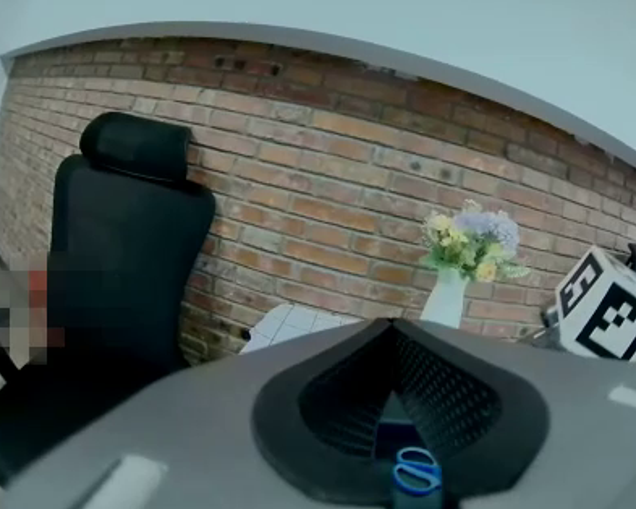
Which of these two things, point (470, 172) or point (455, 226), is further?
point (470, 172)

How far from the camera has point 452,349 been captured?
0.255 ft

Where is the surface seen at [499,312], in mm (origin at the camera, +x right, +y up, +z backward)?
(512, -197, -598)

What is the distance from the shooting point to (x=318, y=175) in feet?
2.008

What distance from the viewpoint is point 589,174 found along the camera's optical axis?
0.431m

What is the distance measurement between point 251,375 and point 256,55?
0.788m

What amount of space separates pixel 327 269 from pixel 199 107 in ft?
1.959

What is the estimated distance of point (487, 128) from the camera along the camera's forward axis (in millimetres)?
485

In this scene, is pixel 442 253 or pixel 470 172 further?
pixel 470 172

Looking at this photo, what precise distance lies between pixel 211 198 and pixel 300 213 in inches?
9.95

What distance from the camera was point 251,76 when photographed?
590 mm

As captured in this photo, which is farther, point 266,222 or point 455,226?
point 266,222

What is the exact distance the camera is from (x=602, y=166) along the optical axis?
0.409m

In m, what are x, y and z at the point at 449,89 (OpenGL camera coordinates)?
(0.330, 0.432, -0.483)

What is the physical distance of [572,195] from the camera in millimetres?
465

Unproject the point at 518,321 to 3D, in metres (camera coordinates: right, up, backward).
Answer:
(0.587, -0.241, -0.592)

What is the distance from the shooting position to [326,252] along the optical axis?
65.3cm

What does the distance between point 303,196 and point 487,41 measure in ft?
1.971

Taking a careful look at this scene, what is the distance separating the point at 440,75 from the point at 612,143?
567 millimetres

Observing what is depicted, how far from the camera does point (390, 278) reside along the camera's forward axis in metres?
0.635

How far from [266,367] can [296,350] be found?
0.014 meters
